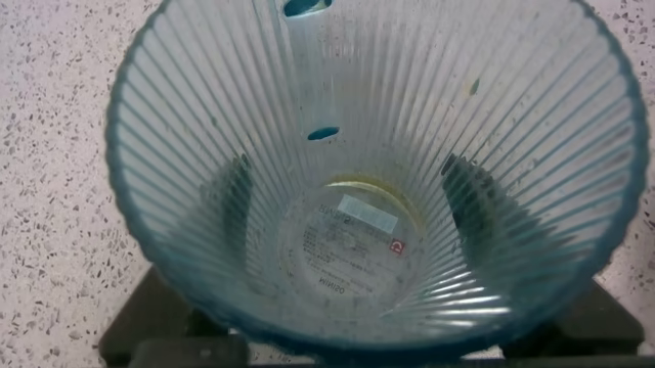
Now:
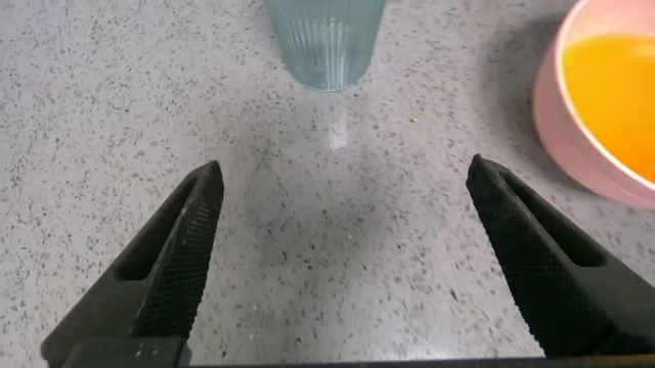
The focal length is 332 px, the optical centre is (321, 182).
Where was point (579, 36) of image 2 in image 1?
out of view
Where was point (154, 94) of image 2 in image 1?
[82, 247]
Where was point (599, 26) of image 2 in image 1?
out of view
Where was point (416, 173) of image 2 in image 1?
out of view
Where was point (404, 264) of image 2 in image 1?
out of view
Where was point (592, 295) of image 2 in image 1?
on the gripper
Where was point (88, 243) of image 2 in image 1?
out of view
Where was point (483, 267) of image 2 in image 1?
out of view
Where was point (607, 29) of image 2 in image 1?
out of view
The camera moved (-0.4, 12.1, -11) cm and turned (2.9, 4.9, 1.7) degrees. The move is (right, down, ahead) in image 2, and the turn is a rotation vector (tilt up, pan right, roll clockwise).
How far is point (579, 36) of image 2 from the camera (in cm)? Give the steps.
Same point in image 1: out of view, so can't triangulate
Depth by eye ≈ 21.6 cm
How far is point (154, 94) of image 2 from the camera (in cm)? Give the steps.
Same point in image 1: (82, 247)
Lens distortion: small
Without the rotation = (82, 247) rotated by (-2.9, -4.9, -1.7) degrees = (35, 278)
Parallax in y = 278 - 94 = 184 px
Pixels from centre = 278 - 182 = 96 px
Depth = (focal length × move down - pixels from centre × move ahead) / parallax = (332 × 12.1 - 96 × (-11)) / 184 = (4017.2 - (-1056)) / 184 = 5073.2 / 184 = 27.6 cm
